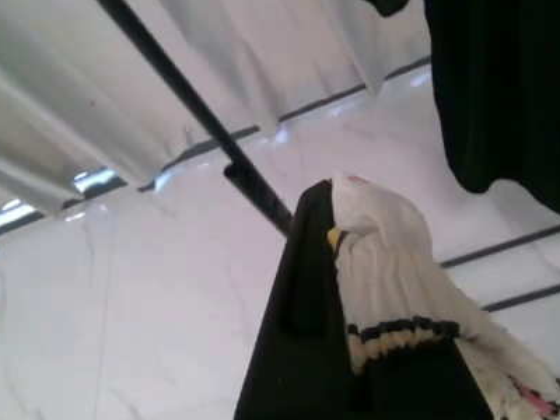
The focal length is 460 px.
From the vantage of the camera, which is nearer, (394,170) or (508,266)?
(508,266)

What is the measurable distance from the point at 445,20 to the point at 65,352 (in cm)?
158.7

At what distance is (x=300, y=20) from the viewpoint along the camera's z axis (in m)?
1.40

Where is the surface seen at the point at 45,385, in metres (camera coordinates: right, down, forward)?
(-0.791, 0.597, 1.556)

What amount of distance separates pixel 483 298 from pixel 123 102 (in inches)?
51.65

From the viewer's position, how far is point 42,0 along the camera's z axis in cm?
122.1

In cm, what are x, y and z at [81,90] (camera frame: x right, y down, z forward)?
(-65.4, -39.8, 152.0)

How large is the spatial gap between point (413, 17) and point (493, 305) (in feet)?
3.00

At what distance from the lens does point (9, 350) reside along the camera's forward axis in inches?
67.42

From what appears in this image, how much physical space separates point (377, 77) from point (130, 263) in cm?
110.5

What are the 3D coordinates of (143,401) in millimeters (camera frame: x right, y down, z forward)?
(-407, 577, 1377)

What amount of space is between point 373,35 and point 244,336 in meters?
1.02

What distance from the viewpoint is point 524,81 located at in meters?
0.57

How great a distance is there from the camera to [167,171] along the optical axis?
1822 mm

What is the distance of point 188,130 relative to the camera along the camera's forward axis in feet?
5.75

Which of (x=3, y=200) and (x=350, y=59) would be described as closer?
(x=350, y=59)

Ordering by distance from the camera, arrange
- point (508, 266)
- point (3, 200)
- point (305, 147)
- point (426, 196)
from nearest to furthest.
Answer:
point (508, 266) < point (426, 196) < point (305, 147) < point (3, 200)

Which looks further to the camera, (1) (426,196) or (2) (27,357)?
(2) (27,357)

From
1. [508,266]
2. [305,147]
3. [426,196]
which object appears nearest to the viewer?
[508,266]

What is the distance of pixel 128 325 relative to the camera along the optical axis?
1548 mm

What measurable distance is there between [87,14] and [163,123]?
1.656ft

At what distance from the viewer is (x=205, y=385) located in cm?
132.4

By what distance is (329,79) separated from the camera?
1.59 meters
